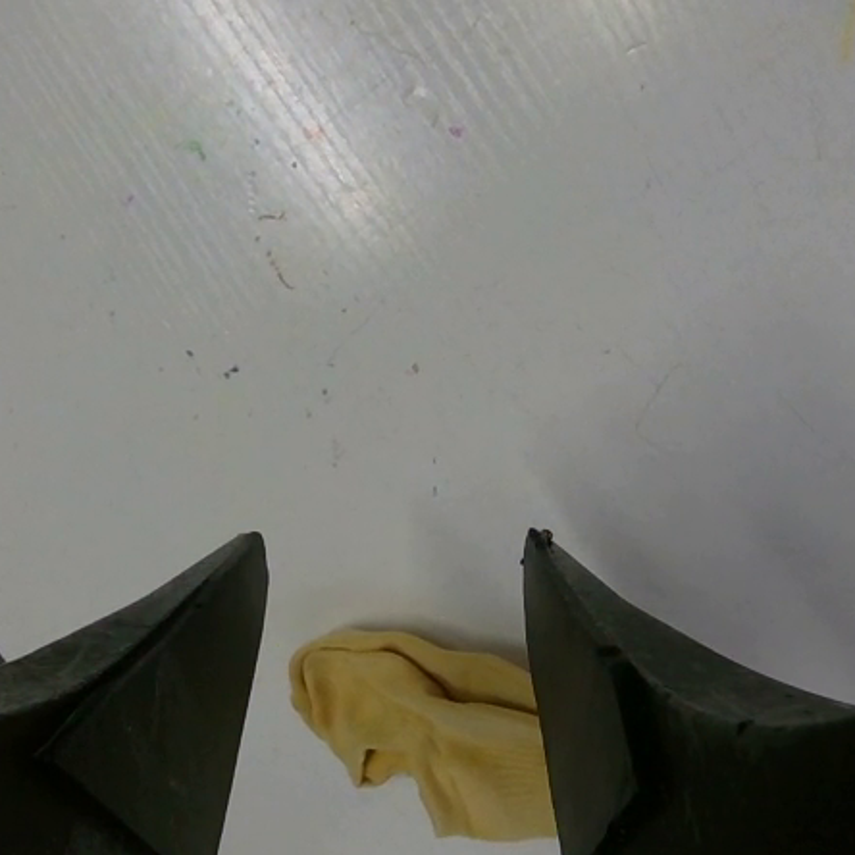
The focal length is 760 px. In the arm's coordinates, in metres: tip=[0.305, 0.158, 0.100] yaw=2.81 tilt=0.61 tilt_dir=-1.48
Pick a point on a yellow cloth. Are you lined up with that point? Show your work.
Yellow cloth: pixel (399, 703)
Going straight down, the gripper lands at: (486, 430)
Offset right in the picture ≈ -0.023 m
Offset up in the picture ≈ -0.092 m
Picture right, in the arm's axes = (cos(yaw), sin(yaw)) = (cos(2.81), sin(2.81)) = (-0.946, 0.326)
Picture up, in the arm's axes = (-sin(yaw), cos(yaw)) = (-0.326, -0.946)
Move = offset right × picture right + offset up × picture up = -0.023 × (-0.946, 0.326) + (-0.092) × (-0.326, -0.946) = (0.052, 0.080) m
Goal = tip + move = (0.305, 0.158) + (0.052, 0.080) = (0.357, 0.238) m
Length of the move = √(0.052² + 0.080²) = 0.095 m
Lined up (within 0.02 m)? 0.095 ≥ 0.02, so no
